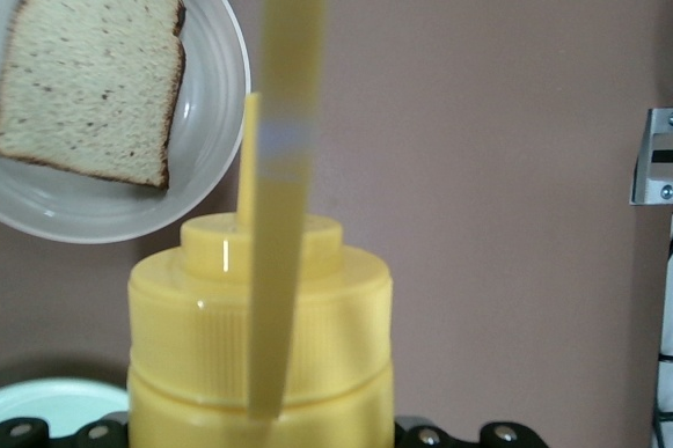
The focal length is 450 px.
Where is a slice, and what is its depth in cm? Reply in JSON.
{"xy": [92, 71], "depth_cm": 27.8}
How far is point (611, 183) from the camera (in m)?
0.373
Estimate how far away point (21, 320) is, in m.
0.305
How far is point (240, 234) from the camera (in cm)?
9.4
